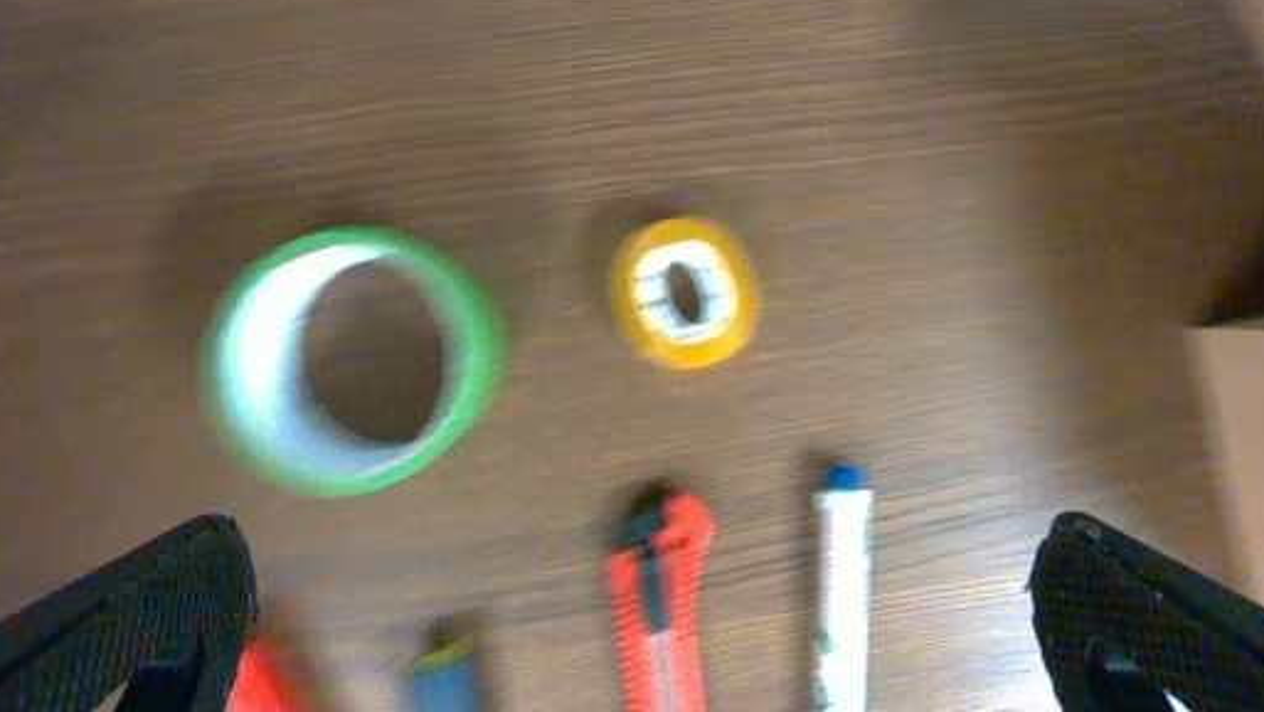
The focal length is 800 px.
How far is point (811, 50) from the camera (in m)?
0.34
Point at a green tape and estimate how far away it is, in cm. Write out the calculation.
Position in the image: (296, 444)
Opposite edges: (253, 263), (441, 451)
Size in pixels = √((441 - 253)² + (451 - 263)²) = 266 px
True size ≈ 9.0 cm
Distance from the camera = focal length × true size / size in pixels = 800 × 9.0 / 266 = 27.1 cm
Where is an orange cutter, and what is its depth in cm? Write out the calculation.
Position in the image: (659, 562)
Opposite edges: (614, 602), (696, 602)
Size in pixels = 696 - 614 = 82 px
True size ≈ 3.2 cm
Distance from the camera = focal length × true size / size in pixels = 800 × 3.2 / 82 = 31.2 cm
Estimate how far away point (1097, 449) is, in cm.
33.0
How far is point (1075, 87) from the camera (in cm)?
33.9
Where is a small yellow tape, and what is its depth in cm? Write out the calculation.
Position in the image: (686, 341)
Opposite edges: (650, 225), (717, 360)
Size in pixels = √((717 - 650)² + (360 - 225)²) = 151 px
True size ≈ 5.8 cm
Distance from the camera = focal length × true size / size in pixels = 800 × 5.8 / 151 = 30.7 cm
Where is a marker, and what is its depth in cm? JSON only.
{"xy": [843, 501], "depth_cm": 31.0}
